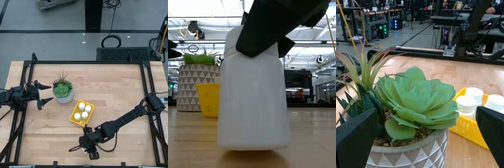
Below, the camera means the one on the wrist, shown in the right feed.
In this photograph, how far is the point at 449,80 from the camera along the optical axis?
1.893 ft

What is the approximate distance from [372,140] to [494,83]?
565mm

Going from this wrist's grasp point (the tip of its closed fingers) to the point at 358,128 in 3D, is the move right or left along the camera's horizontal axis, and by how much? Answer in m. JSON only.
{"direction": "left", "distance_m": 0.035}

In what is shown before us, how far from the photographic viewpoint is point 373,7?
429.0 centimetres

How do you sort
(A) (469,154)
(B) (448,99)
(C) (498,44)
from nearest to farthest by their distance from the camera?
(B) (448,99) < (A) (469,154) < (C) (498,44)

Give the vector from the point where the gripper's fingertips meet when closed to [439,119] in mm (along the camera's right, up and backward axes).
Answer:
(14, -13, -32)

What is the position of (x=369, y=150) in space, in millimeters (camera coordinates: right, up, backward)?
(-31, -40, -89)

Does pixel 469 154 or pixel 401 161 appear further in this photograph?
pixel 469 154

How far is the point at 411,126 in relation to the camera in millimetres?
130

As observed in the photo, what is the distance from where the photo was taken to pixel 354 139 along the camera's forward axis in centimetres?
7.1

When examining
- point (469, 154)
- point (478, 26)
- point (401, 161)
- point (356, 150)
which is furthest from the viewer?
point (478, 26)

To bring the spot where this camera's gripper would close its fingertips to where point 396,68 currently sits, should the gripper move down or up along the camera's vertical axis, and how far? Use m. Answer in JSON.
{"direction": "up", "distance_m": 0.088}

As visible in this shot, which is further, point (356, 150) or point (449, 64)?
point (449, 64)

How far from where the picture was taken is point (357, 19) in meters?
4.35

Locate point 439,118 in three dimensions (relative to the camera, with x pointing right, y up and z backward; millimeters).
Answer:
(18, -33, -142)

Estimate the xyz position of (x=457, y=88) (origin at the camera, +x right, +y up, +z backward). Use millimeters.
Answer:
(125, -15, -523)

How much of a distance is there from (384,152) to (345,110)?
2.07 inches

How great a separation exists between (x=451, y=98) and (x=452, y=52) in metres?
0.64

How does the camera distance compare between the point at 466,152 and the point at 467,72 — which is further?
the point at 467,72

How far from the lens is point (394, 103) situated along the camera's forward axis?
0.480 feet

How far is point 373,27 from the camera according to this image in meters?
4.53

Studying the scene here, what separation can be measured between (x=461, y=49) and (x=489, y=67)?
0.508 feet

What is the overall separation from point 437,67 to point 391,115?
571mm

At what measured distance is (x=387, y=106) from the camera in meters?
0.15

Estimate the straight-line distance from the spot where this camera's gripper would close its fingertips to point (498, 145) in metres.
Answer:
0.05

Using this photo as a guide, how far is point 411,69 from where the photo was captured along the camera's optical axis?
0.19m

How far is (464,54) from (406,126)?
698mm
